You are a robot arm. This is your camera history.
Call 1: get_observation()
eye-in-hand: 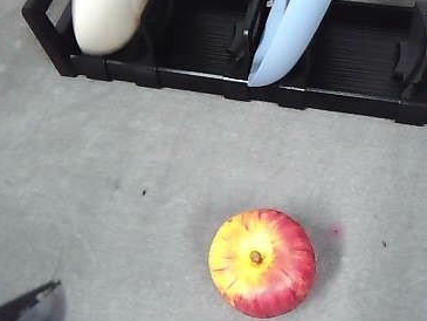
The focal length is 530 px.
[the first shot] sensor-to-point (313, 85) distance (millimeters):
459
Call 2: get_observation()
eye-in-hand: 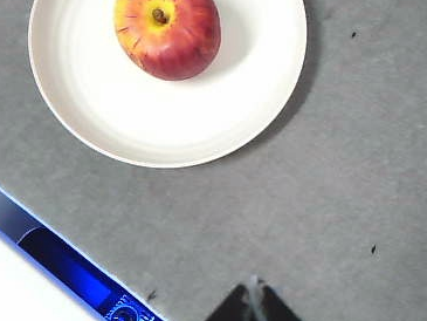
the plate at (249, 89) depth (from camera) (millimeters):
393
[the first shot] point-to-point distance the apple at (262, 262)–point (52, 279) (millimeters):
181
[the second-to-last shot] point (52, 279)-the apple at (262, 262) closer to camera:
apple at (262, 262)
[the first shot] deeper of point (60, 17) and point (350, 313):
point (60, 17)
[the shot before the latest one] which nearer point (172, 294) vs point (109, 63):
point (172, 294)
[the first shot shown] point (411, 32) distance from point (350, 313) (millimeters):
256
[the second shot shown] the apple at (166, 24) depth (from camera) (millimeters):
352
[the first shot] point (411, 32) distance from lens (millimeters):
463
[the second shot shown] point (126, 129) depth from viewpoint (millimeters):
395
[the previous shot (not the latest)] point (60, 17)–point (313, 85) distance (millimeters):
238
